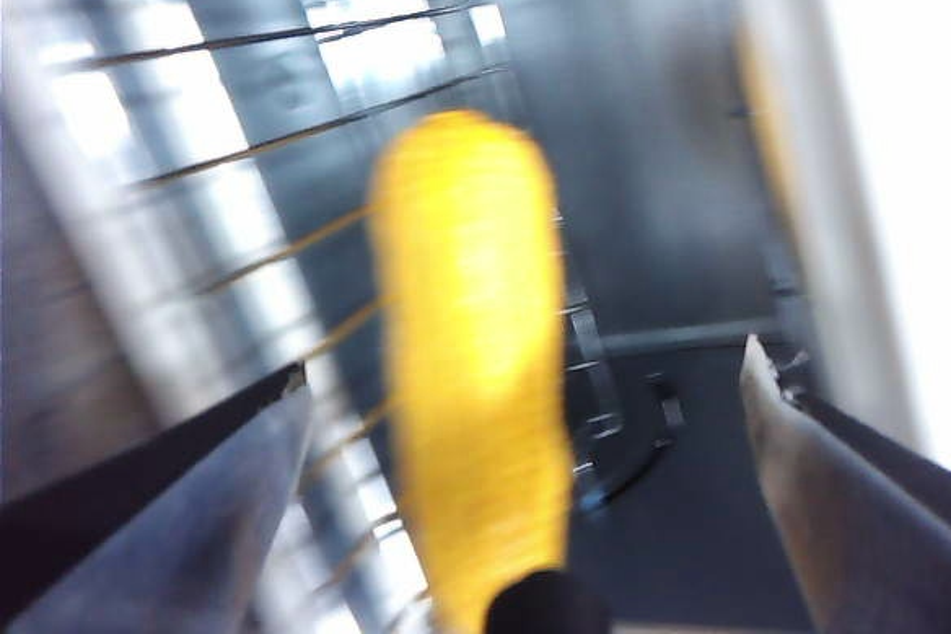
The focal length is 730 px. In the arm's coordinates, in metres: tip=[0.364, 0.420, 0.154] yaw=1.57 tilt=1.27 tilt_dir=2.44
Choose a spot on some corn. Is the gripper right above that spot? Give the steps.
Corn: at (474, 374)
Spot straight below the gripper: (61, 433)
Offset right in the picture ≈ 0.042 m
Offset up in the picture ≈ 0.016 m
Picture right, in the arm's axes = (cos(yaw), sin(yaw)) = (cos(1.57), sin(1.57)) = (0.001, 1.000)
Picture up, in the arm's axes = (-sin(yaw), cos(yaw)) = (-1.000, 0.001)
Move = offset right * picture right + offset up * picture up = 0.042 * (0.001, 1.000) + 0.016 * (-1.000, 0.001) = (-0.016, 0.042) m
New position = tip + move = (0.364, 0.420) + (-0.016, 0.042) = (0.348, 0.462) m
Distance to move = sqrt((-0.016)^2 + 0.042^2) = 0.045 m
Lined up (within 0.02 m)? 0.045 >= 0.02, so no
